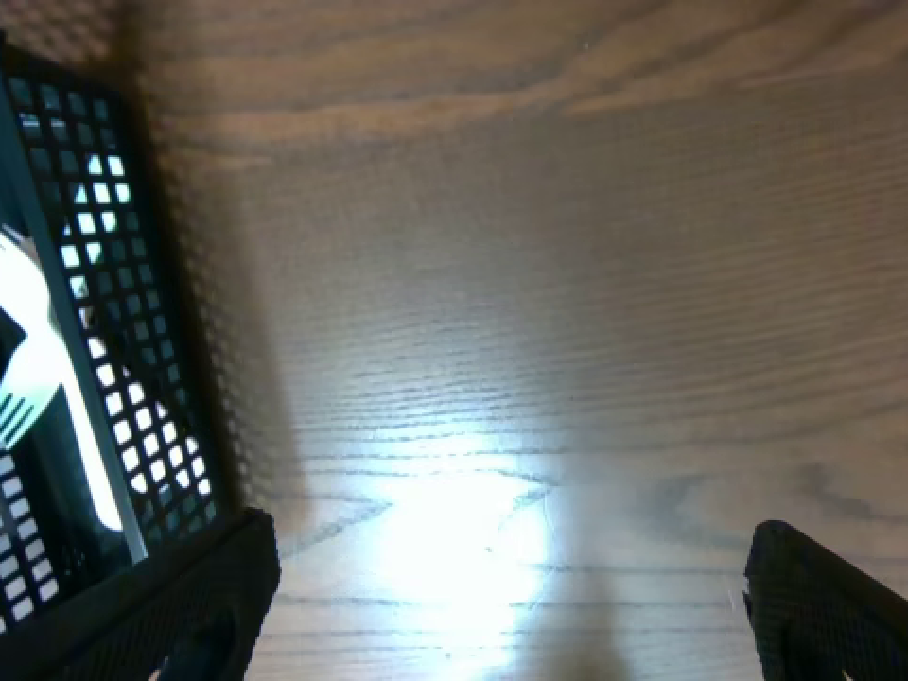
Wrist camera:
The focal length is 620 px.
Query: Which direction and how far sideways to align the fingertips with the black basket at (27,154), in mm? Leave out the unit. Use signs: + is right.
Result: -171
Query: For the hand to aim right at the black basket, up or down according to its camera?
Result: up
Query: In gripper-forward terms, how far away is the black basket from the tips, in mm? Leave out the unit.
Result: 150
